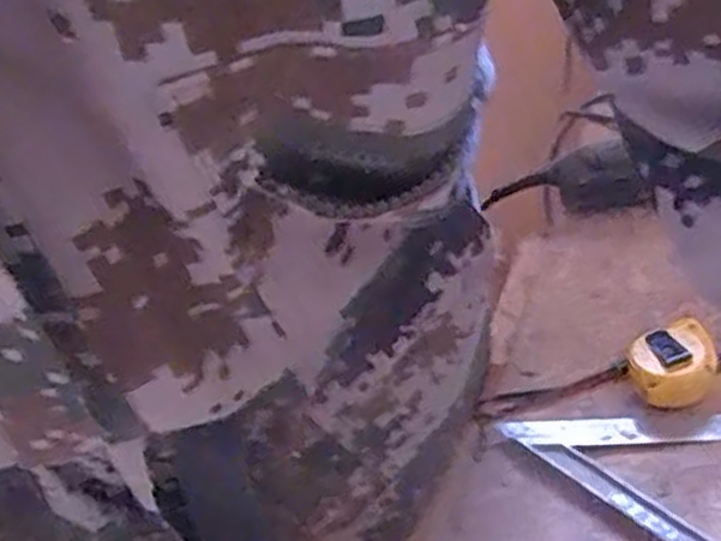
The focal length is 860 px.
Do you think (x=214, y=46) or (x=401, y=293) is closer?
(x=214, y=46)

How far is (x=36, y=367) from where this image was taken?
216 mm

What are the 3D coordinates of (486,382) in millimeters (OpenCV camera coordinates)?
(93, 82, 625)

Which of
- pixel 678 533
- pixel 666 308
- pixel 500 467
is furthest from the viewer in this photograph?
pixel 666 308

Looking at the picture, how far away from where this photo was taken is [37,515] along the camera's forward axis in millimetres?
441

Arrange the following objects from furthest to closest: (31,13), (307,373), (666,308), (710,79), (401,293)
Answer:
1. (666,308)
2. (401,293)
3. (307,373)
4. (710,79)
5. (31,13)

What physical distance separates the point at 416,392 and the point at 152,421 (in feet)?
0.81

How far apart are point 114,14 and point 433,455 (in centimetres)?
39.7

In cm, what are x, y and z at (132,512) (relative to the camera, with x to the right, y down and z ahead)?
(-10.5, 11.3, 40.3)

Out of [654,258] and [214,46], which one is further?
[654,258]

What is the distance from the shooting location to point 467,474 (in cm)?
56.5

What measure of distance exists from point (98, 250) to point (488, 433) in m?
0.41

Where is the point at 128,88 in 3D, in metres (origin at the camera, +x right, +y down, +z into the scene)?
(-0.047, -0.037, 0.182)

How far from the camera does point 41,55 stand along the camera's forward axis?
178 millimetres

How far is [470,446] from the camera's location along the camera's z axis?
1.910 feet

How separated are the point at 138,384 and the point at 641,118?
165mm

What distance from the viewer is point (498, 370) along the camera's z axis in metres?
0.63

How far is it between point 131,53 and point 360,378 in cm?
28.3

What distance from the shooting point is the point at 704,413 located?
0.55m

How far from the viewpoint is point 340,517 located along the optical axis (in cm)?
49.0

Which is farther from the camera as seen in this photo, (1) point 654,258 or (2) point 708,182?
(1) point 654,258

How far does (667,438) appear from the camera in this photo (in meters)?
0.55

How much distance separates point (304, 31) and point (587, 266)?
0.57 meters
